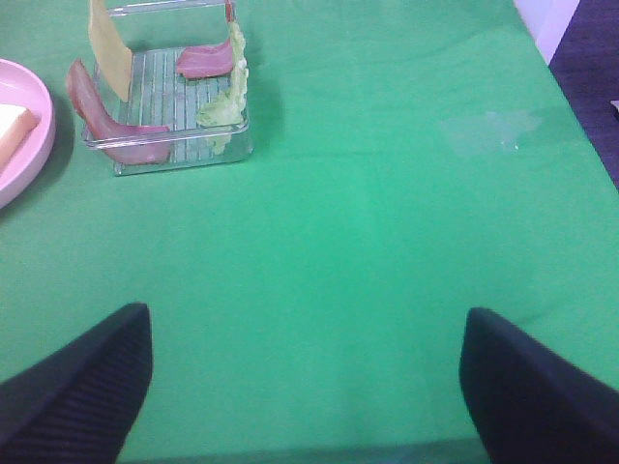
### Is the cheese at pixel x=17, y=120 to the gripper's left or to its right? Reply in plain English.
From the hand's current position, the cheese at pixel x=17, y=120 is to the left.

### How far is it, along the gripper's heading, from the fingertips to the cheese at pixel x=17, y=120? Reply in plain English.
The approach depth from the fingertips to the cheese at pixel x=17, y=120 is about 33.0 centimetres.

